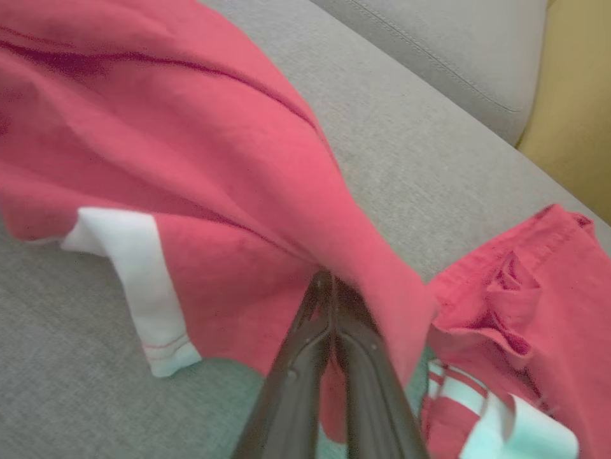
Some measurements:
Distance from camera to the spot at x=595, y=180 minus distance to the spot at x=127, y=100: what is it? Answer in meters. 0.251m
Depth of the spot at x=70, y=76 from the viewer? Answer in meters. 0.131m
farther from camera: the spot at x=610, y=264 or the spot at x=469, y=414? the spot at x=610, y=264
